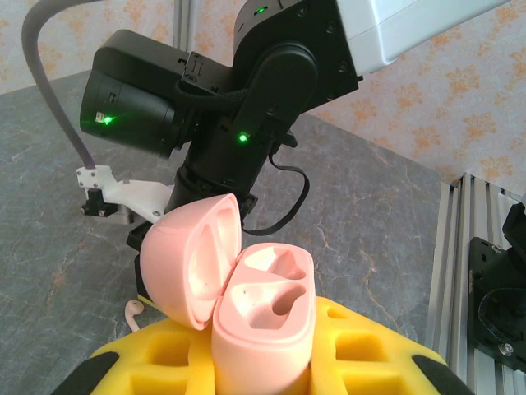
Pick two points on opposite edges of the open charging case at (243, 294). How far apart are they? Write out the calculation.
Actual size ≈ 4.4 cm
Edge pixels: (179, 208), (307, 380)
Apparent size = √((307 - 179)² + (380 - 208)²) = 214 px
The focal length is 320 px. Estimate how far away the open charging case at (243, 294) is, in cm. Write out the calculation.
Distance from the camera = focal length · actual size / apparent size = 320 · 4.4 / 214 = 6.6 cm
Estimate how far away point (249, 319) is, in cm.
7.0
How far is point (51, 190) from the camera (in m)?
0.396
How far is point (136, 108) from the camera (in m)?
0.197
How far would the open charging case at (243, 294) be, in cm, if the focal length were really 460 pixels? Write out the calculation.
Distance from the camera = focal length · actual size / apparent size = 460 · 4.4 / 214 = 9.5 cm
